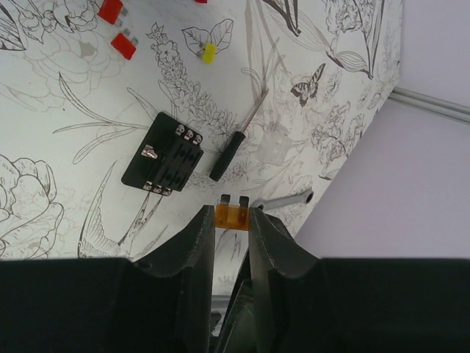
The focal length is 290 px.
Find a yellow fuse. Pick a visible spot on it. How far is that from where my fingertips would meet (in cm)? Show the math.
Where the fingertips would meet: at (223, 212), depth ≈ 15.0 cm
Yellow fuse: at (209, 51), depth ≈ 30.2 cm
Forward = object depth − fingertip depth = 30.2 − 15.0 = 15.2 cm
Right of the fingertips ≈ -2.1 cm
Down from the fingertips ≈ -15.0 cm
Distance = √(forward² + right² + down²) = √(15.2² + (-2.1)² + (-15.0)²) = 21.5 cm
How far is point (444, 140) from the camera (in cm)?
72.0
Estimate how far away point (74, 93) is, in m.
0.231
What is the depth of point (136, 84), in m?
0.264
